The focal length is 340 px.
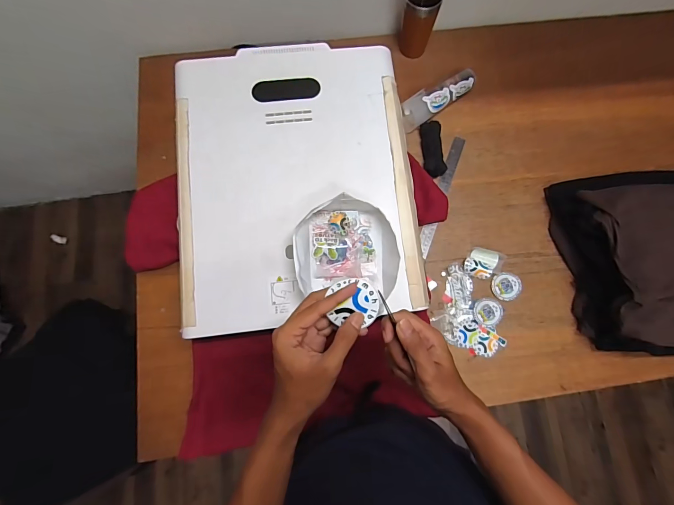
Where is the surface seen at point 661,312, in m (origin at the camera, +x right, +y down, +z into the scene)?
(0.589, 0.109, 0.580)

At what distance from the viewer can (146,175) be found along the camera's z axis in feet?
2.670

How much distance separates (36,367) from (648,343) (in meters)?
1.604

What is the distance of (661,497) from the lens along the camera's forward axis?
1.292 metres

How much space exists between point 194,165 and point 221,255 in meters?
0.168

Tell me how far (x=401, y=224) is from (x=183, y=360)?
1.720 ft

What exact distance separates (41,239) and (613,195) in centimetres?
210.4

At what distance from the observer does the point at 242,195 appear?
1.967ft

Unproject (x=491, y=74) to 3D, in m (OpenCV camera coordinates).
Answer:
(0.386, -0.443, 0.832)

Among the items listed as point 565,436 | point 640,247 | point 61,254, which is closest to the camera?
point 640,247

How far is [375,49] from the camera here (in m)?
0.648

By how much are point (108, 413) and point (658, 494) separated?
85.77 inches

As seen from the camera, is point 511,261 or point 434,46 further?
point 434,46

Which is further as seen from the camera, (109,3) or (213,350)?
(109,3)

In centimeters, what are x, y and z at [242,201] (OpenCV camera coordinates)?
(-15.9, -8.6, 59.9)

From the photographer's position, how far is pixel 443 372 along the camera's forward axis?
364 mm

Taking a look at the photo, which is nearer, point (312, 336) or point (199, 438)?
point (312, 336)

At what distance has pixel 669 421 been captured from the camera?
1.350 meters

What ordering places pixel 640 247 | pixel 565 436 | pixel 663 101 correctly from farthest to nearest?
pixel 565 436 > pixel 663 101 > pixel 640 247

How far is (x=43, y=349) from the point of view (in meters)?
1.148

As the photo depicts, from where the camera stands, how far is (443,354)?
37.5cm

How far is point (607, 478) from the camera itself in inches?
51.99

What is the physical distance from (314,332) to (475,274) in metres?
0.457
